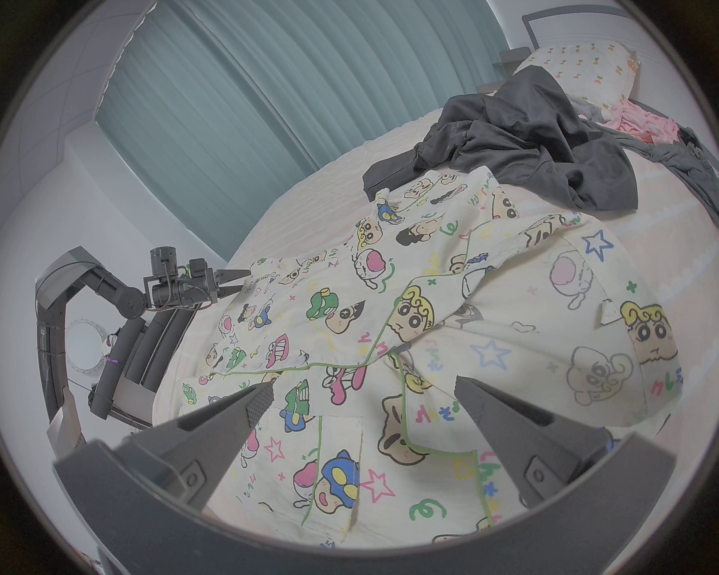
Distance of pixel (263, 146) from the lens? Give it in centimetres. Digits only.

119.5

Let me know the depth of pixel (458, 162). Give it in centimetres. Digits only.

25.2

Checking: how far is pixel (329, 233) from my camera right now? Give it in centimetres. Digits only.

37.1

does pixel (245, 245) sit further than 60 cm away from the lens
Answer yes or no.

Yes

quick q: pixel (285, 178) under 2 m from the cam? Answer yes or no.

Yes

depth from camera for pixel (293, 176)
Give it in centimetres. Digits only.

138.6

